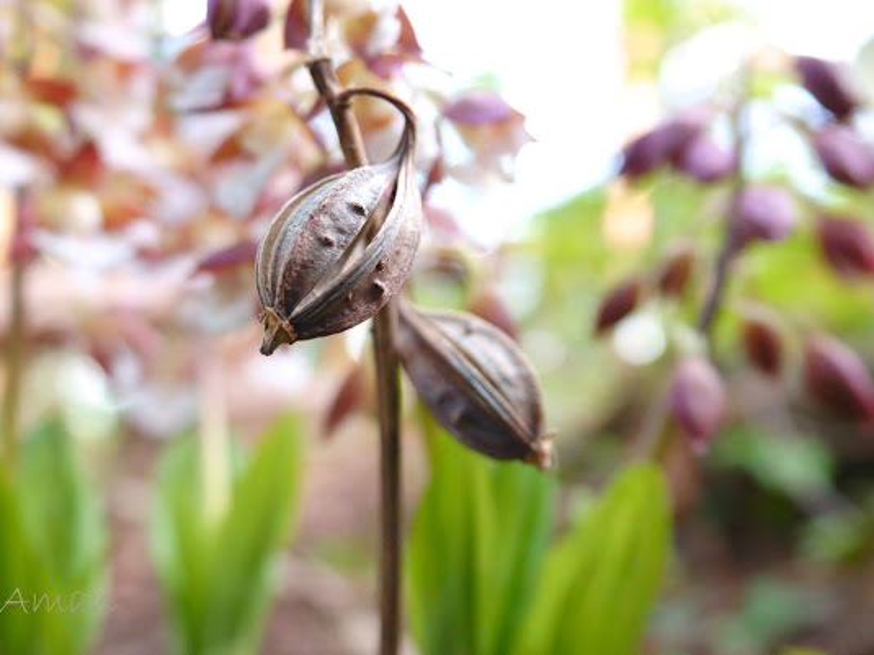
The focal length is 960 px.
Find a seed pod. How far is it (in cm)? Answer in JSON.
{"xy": [340, 249], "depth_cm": 12.8}
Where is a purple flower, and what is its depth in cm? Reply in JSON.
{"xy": [698, 401], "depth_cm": 19.0}
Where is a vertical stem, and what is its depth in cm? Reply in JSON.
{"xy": [15, 334], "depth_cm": 23.0}
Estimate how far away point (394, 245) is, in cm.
12.7
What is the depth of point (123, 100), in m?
0.228
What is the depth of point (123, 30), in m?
0.231
